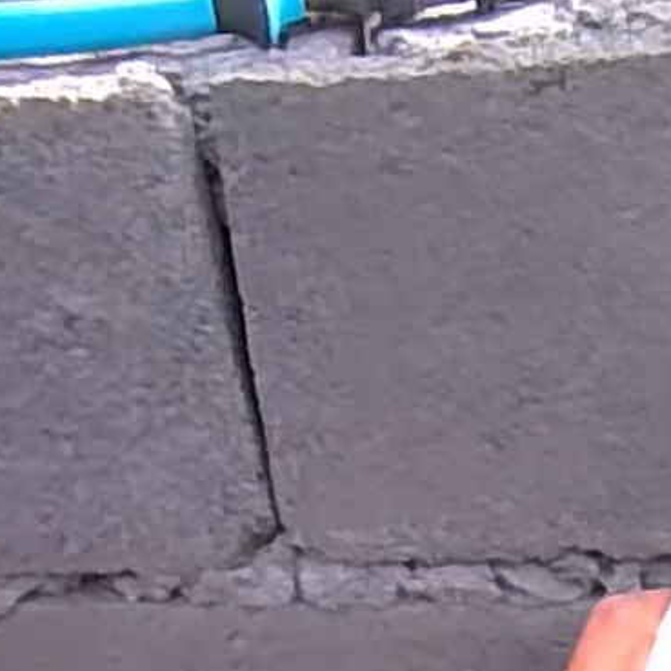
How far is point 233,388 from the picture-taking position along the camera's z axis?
467 millimetres

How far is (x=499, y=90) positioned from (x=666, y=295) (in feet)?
0.280

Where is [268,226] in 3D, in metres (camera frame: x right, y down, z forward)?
(-0.022, -0.036, 0.432)

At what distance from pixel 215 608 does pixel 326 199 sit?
18.2 cm

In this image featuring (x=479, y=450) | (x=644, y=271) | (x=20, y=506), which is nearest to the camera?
(x=644, y=271)

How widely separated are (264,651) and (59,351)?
148 mm

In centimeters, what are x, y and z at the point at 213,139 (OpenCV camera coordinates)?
(-3.8, -6.3, 42.6)

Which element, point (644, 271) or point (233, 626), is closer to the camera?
point (644, 271)

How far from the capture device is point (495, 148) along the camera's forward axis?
15.86 inches

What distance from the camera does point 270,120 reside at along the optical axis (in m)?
0.416

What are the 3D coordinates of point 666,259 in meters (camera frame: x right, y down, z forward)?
(0.105, -0.024, 0.406)

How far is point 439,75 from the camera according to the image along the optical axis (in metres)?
0.396

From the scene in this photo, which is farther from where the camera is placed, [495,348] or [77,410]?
[77,410]

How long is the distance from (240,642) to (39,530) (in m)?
0.090

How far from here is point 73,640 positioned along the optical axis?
539mm

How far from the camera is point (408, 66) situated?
40.4cm

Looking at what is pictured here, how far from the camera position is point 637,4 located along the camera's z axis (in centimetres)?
42.0

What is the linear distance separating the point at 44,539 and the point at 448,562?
15.8cm

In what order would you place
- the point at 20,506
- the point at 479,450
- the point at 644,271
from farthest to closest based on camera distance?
the point at 20,506, the point at 479,450, the point at 644,271

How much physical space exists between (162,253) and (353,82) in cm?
9.1

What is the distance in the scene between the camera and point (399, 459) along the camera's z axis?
0.467 meters

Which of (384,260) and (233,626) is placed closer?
(384,260)

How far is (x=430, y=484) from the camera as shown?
46.9cm
